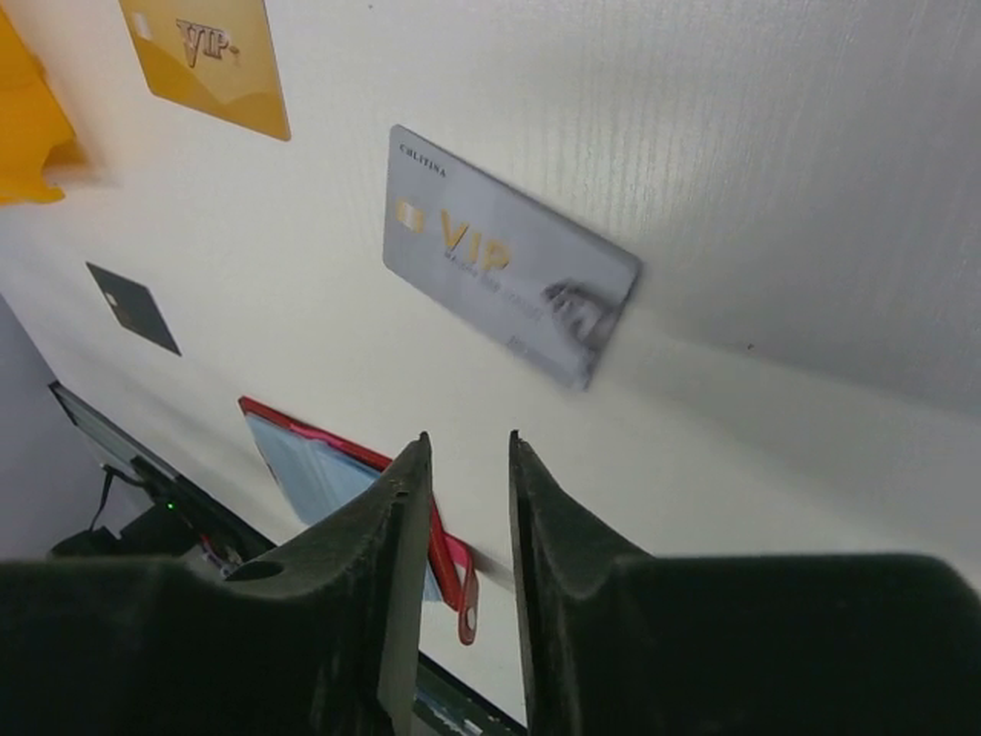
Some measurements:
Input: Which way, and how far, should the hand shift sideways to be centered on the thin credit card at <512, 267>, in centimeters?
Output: right by 1.2 cm
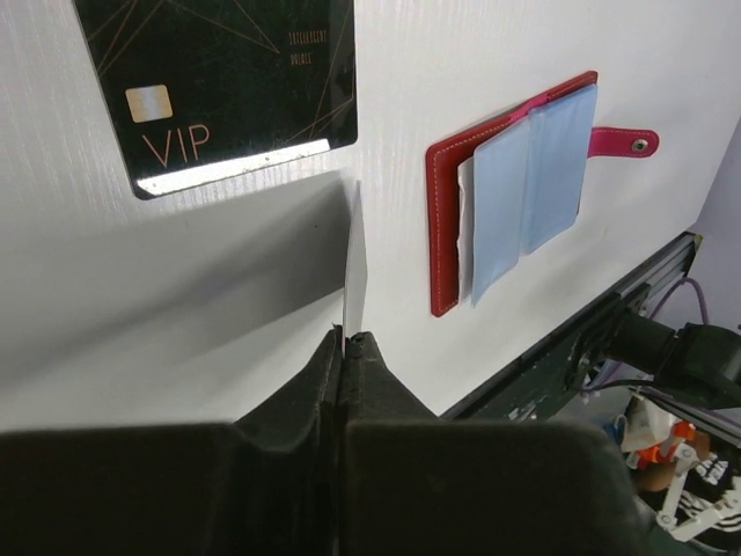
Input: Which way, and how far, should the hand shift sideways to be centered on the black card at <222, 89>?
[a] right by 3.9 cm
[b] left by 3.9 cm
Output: [b]
